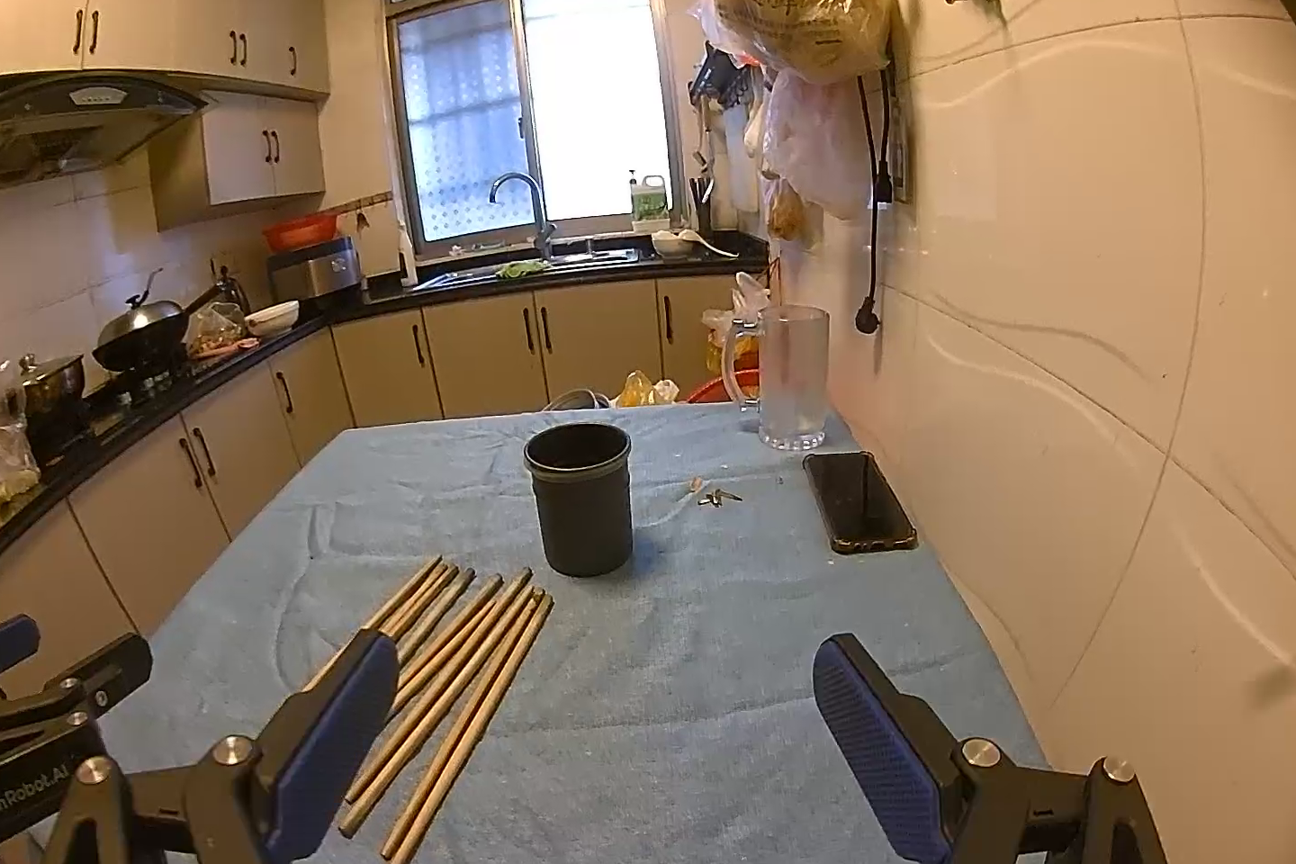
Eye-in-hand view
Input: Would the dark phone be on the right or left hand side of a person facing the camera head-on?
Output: left
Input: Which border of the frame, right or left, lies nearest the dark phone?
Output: right
